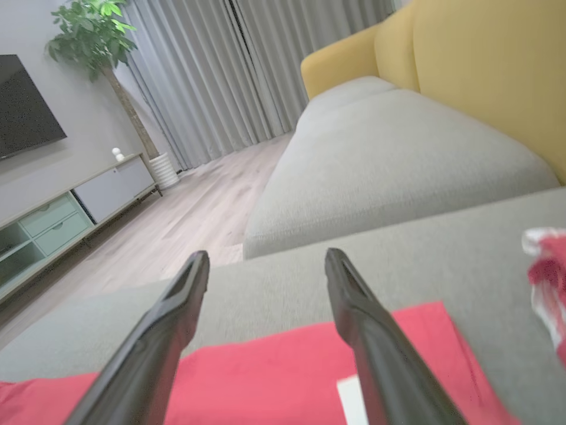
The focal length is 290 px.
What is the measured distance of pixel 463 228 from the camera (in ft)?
1.05

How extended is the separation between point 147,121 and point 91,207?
73.56 inches

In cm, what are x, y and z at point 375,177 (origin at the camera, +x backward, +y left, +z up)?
(-56.1, -17.2, 6.5)

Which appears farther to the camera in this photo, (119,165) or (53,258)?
(119,165)

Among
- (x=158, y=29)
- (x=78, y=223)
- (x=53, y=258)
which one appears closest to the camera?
(x=53, y=258)

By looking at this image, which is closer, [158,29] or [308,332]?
[308,332]

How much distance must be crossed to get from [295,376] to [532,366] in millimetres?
143

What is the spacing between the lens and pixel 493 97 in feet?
2.21

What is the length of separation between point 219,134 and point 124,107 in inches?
45.66

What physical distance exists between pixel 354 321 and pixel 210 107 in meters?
4.01

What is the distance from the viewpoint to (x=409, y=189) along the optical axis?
1.666 feet

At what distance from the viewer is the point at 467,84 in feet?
2.67

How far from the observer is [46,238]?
1.83 metres

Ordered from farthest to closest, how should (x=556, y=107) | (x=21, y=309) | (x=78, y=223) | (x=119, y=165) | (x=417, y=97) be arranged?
1. (x=119, y=165)
2. (x=78, y=223)
3. (x=21, y=309)
4. (x=417, y=97)
5. (x=556, y=107)

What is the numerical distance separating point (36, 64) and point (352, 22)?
3046 mm

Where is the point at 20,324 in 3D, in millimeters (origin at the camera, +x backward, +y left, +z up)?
(-1441, 1472, -621)

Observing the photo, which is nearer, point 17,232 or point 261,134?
point 17,232

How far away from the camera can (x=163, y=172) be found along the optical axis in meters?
3.30

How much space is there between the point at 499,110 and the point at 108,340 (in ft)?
2.76

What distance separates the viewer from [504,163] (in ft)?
1.58

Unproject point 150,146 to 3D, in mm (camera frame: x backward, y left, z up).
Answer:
(-3335, 1544, 766)

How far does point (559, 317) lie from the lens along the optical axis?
0.17m

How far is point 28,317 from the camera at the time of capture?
148.3cm
